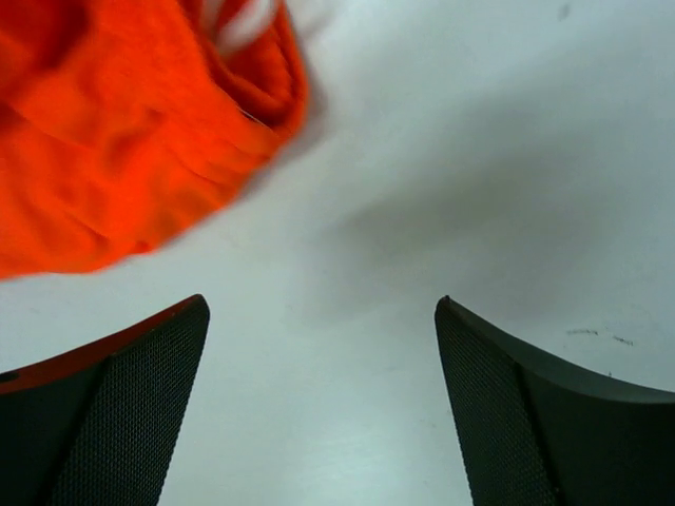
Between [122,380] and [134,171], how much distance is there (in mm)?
160

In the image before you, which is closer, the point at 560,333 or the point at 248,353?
the point at 560,333

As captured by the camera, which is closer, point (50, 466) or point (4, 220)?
point (50, 466)

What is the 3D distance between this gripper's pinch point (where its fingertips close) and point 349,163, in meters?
0.092

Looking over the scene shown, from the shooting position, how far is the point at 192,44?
17.1cm

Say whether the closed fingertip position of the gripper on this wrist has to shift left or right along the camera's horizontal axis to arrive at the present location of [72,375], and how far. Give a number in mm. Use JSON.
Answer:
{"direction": "left", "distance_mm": 45}

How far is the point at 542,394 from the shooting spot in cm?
7.3

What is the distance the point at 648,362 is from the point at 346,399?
0.187 meters

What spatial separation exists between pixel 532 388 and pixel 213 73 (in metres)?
0.169

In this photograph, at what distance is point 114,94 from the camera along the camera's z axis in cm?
20.2

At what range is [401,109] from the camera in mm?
195

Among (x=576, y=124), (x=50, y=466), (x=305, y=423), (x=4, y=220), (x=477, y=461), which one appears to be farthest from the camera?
(x=305, y=423)

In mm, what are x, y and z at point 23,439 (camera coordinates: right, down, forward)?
(-49, 28, 64)

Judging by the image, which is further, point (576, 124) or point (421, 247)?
point (421, 247)

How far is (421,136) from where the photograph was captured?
199 mm

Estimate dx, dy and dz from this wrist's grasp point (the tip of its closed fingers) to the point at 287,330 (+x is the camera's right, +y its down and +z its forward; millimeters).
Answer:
(-27, 31, 127)

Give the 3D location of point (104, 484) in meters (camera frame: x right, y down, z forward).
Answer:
(-0.049, 0.047, 0.086)

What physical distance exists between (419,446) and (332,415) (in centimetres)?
6.8

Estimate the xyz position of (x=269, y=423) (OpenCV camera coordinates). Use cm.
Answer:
(-5.4, 13.0, 32.6)

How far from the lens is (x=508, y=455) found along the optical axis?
8.8 cm

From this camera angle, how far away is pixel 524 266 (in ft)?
0.722

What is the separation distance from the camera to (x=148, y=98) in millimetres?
196

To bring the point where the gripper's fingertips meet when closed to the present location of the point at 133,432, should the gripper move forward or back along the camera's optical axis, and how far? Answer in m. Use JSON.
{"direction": "back", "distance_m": 0.052}

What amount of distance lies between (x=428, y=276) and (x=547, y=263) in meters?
0.063

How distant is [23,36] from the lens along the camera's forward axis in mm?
192

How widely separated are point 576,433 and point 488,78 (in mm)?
162

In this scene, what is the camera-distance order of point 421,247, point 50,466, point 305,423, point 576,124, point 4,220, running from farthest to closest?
point 305,423, point 4,220, point 421,247, point 576,124, point 50,466
